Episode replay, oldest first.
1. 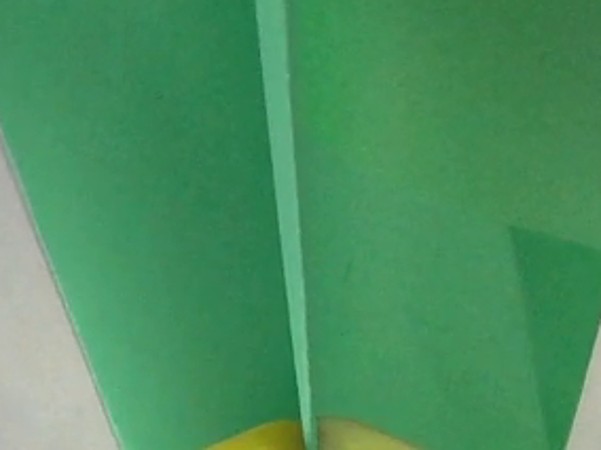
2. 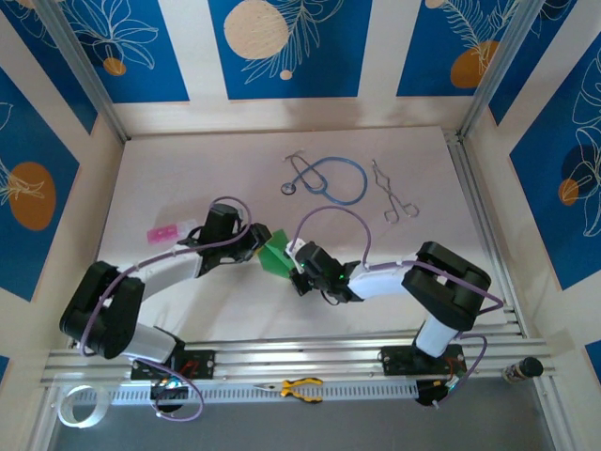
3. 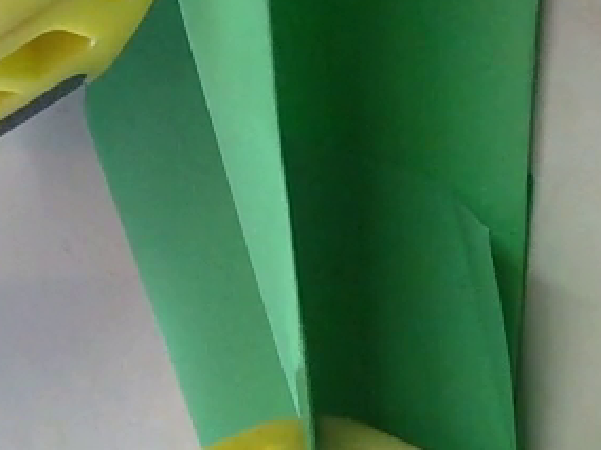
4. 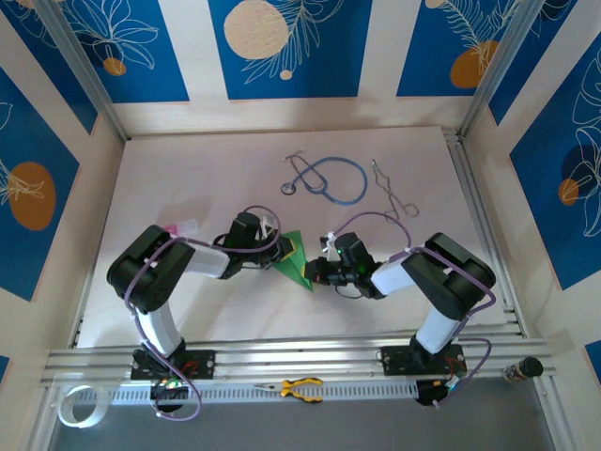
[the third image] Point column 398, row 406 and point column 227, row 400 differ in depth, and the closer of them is point column 398, row 406.
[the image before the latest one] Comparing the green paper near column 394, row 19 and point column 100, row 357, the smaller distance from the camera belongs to the green paper near column 394, row 19.
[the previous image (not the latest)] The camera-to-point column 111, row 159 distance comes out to 0.150 m.
